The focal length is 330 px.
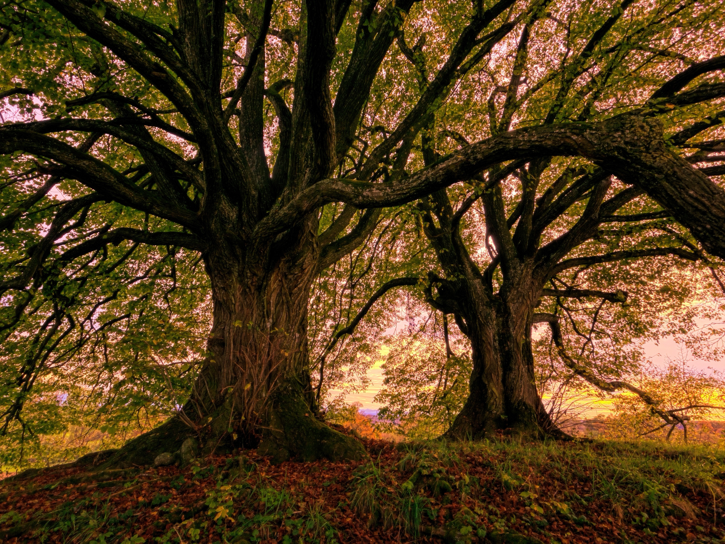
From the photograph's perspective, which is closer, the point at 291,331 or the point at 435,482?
the point at 435,482

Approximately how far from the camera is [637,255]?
6509 mm

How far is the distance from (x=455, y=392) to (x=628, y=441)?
13.1 ft

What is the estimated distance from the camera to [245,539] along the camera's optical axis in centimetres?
259

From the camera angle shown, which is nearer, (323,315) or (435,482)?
(435,482)

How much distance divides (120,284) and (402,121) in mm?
6792

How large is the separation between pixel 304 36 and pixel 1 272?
6636 mm

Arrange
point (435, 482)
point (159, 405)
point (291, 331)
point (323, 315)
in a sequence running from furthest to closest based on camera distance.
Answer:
1. point (323, 315)
2. point (291, 331)
3. point (159, 405)
4. point (435, 482)

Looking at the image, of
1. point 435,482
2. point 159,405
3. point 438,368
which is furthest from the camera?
point 438,368

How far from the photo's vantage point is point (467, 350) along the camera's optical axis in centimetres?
1166

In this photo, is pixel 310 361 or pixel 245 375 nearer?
pixel 245 375

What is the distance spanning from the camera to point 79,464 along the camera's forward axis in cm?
458

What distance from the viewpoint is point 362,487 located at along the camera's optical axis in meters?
3.22

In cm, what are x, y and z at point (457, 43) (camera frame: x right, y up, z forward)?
(138, 328, 468)

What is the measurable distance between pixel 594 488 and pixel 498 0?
737 cm

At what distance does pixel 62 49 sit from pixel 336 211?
266 inches

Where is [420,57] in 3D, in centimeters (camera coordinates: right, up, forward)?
(118, 429, 651)

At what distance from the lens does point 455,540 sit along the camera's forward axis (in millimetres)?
2578

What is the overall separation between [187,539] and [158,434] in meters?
2.52

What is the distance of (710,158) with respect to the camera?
4.93 metres

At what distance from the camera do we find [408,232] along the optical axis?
32.7 ft

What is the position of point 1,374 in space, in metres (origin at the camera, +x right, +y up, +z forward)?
(-6.33, -1.79, 5.88)

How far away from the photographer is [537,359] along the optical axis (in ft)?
33.1
